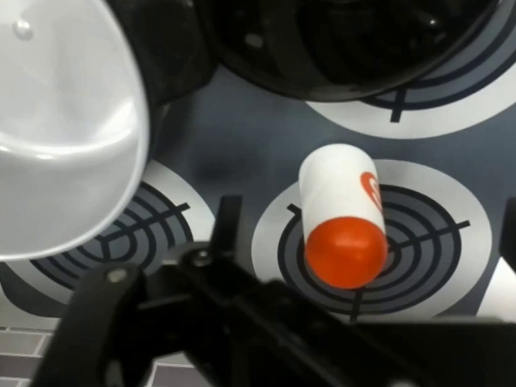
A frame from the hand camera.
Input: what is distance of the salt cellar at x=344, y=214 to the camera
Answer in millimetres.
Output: 172 mm.
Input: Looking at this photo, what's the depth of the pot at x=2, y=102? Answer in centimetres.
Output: 19.8 cm.
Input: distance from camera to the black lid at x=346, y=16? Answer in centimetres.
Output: 16.4 cm.
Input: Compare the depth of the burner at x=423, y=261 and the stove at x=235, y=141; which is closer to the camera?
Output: The stove.
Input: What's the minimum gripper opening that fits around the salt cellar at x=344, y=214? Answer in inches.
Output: 1.2 in.
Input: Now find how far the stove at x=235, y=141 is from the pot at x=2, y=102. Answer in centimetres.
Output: 9.8 cm.
